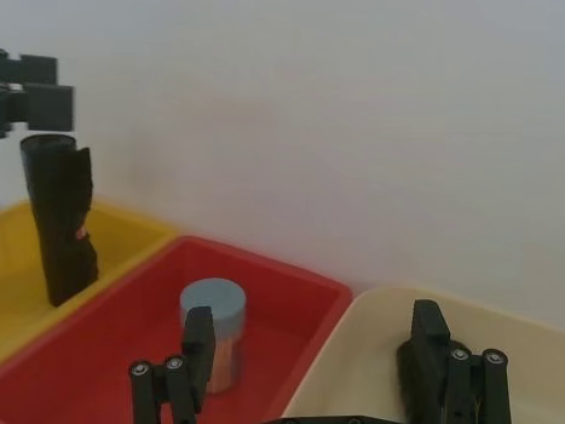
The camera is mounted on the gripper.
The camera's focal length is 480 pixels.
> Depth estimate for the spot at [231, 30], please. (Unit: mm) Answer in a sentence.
The distance between the lens and the spot at [231, 30] is 398 mm.
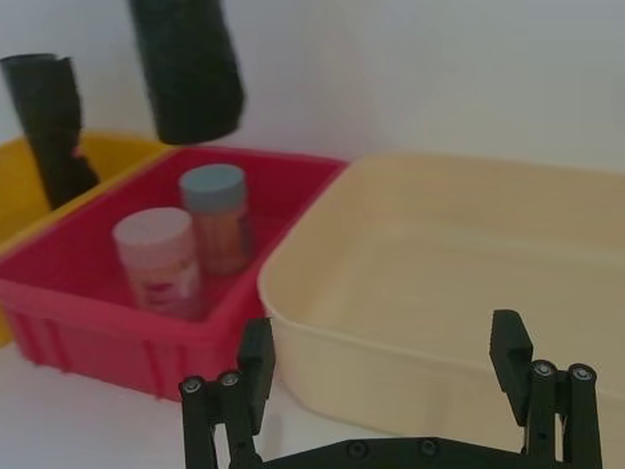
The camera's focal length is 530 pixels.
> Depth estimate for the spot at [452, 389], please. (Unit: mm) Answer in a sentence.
The distance between the lens and the spot at [452, 389] is 256 mm.
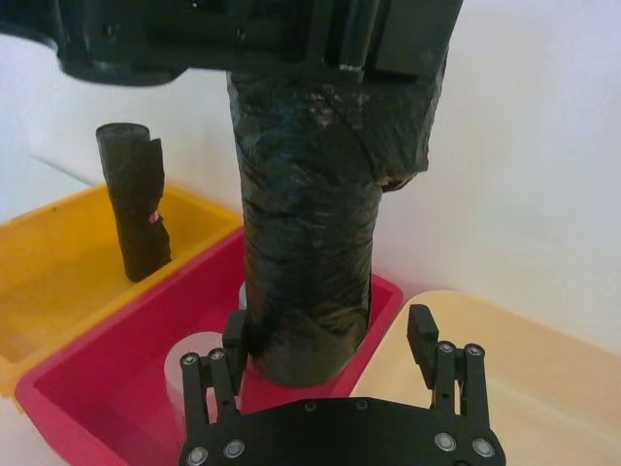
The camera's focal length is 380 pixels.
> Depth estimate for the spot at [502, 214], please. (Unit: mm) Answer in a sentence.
The distance between the lens and the spot at [502, 214] is 299 mm.
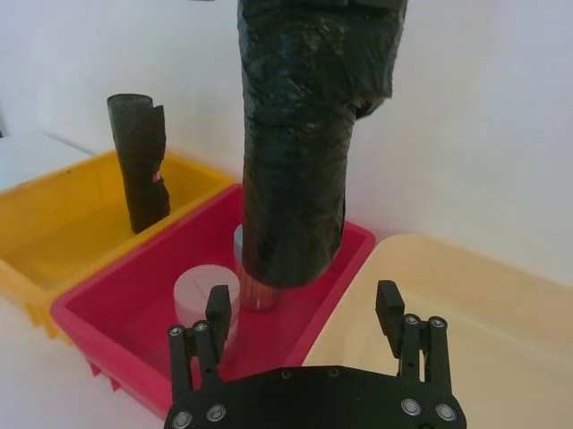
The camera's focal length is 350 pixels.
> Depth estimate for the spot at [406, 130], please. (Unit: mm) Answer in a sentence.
The distance between the lens and the spot at [406, 130] is 330 mm.
